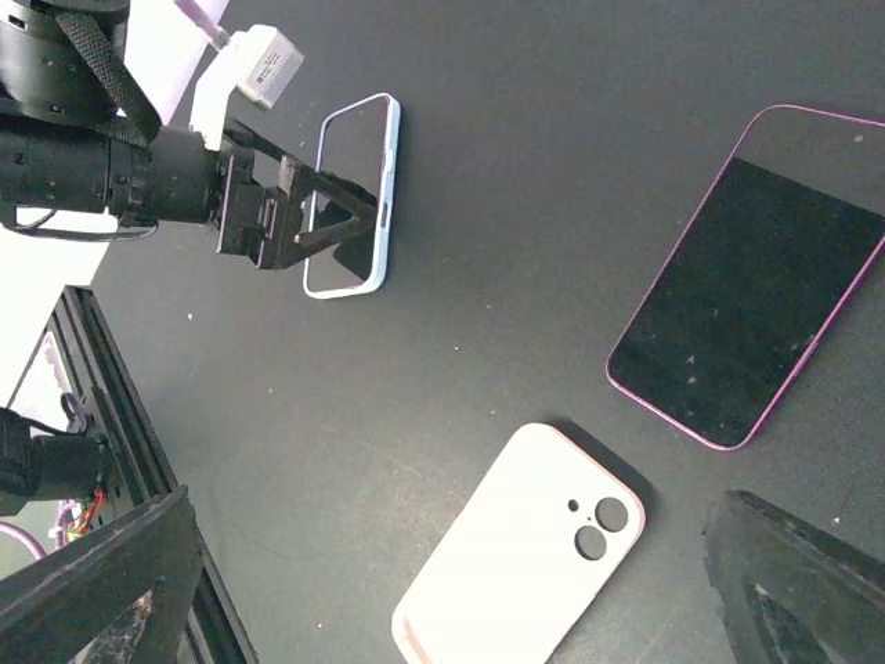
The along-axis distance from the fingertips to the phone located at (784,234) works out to 0.160 m.
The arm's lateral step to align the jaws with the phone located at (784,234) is 0.146 m to the right.
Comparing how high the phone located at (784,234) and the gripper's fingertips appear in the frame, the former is higher.
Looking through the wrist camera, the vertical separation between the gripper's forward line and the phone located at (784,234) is 0.009 m up.
